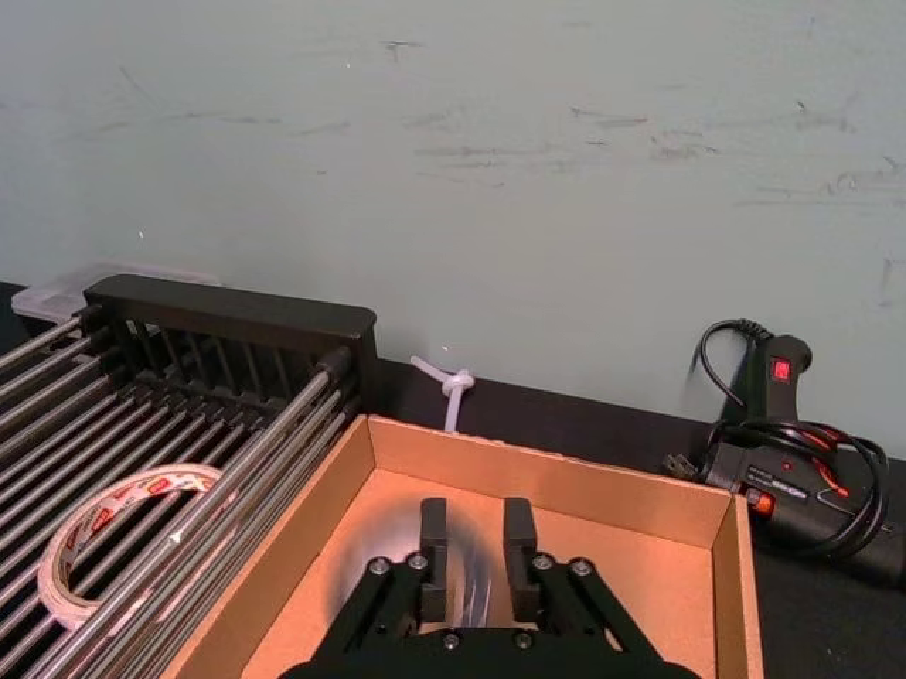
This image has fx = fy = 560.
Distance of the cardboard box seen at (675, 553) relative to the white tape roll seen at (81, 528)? roughly 30.0 cm
